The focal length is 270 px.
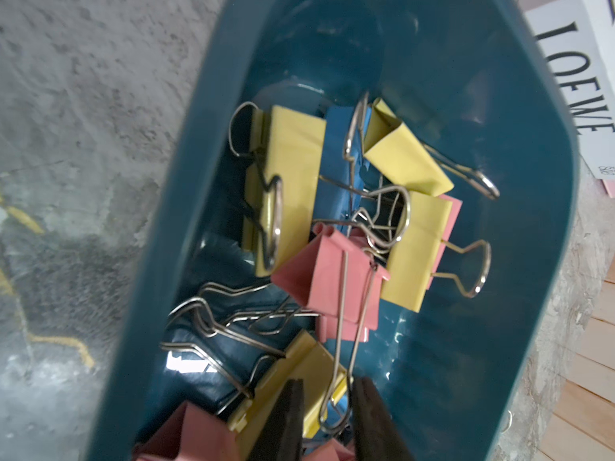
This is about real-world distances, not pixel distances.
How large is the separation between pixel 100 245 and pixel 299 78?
0.285ft

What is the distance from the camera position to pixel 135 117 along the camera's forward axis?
0.290 ft

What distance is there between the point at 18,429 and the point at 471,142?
189mm

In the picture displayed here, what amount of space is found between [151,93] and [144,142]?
14mm

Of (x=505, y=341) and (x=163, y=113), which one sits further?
(x=505, y=341)

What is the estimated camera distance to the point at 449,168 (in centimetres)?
12.8

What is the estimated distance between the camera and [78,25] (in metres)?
0.08

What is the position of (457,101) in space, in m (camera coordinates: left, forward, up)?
(-0.055, 0.095, 0.044)

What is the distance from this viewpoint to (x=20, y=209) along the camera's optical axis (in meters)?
0.08

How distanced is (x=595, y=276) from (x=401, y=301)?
488 mm

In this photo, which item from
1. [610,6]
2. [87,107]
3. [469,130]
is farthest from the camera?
[610,6]

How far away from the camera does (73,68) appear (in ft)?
0.26

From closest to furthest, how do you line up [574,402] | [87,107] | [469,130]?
[87,107] → [469,130] → [574,402]

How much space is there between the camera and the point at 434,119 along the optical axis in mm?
106

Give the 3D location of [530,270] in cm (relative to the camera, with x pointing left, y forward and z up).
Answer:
(-10.5, 11.7, -1.8)

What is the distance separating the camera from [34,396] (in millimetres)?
91

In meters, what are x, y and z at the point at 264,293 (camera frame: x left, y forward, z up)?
(0.018, 0.117, -0.026)

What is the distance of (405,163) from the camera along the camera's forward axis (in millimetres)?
109

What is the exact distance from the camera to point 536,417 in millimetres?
380

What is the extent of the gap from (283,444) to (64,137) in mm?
98

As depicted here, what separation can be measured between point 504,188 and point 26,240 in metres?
0.18

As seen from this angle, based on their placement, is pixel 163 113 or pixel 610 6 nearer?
pixel 163 113

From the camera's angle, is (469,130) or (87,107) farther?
(469,130)
